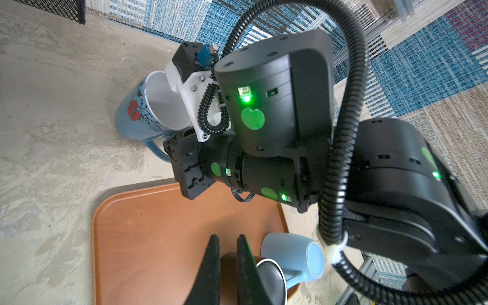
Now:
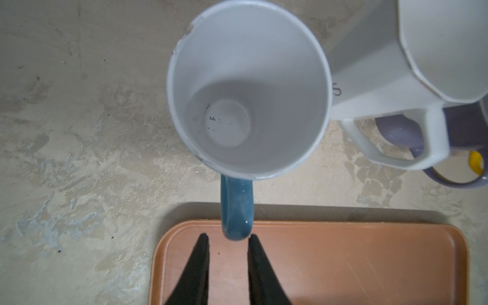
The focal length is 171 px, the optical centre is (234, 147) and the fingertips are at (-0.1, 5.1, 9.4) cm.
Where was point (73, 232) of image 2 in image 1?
[7, 231]
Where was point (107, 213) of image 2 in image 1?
[42, 208]
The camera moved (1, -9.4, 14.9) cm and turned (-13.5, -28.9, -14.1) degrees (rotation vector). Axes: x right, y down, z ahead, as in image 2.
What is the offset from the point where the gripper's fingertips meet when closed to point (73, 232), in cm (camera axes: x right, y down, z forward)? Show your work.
In image 1: (7, 231)
Lens distortion: small
With the camera's turn undone = (7, 231) rotated by (13.5, 28.9, 14.1) degrees = (157, 138)
Parallax in y = 138 - 232 = -94 px
Pixels from centre = 138 - 147 = -9 px
Depth = (focal length * move down - pixels from centre * move ahead) / parallax = (171 * (-9.4) - (-9) * 14.9) / (-94) = (-1607.4 - (-134.1)) / (-94) = -1473.3 / (-94) = 15.7 cm
Right of the camera ~ -14.8 cm
Down from the camera ~ 7.4 cm
Offset = (right, down, depth) - fingertips = (-14.8, 7.4, 15.7) - (-0.1, 5.1, 9.4) = (-14.7, 2.3, 6.3) cm
If I closed now, would that point be between the fingertips? no
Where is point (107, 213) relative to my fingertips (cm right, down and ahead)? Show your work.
In image 1: (42, 208)
Lens distortion: small
With the camera's turn undone = (42, 208) rotated by (13.5, 28.9, 14.1) degrees = (174, 129)
Parallax in y = 129 - 213 = -84 px
Pixels from centre = 129 - 147 = -18 px
Depth = (focal length * move down - pixels from centre * move ahead) / parallax = (171 * (-9.4) - (-18) * 14.9) / (-84) = (-1607.4 - (-268.2)) / (-84) = -1339.2 / (-84) = 15.9 cm
Right of the camera ~ -11.7 cm
Down from the camera ~ 5.8 cm
Offset = (right, down, depth) - fingertips = (-11.7, 5.8, 15.9) - (-0.1, 5.1, 9.4) = (-11.6, 0.7, 6.5) cm
If I closed now, would that point be between the fingertips? no
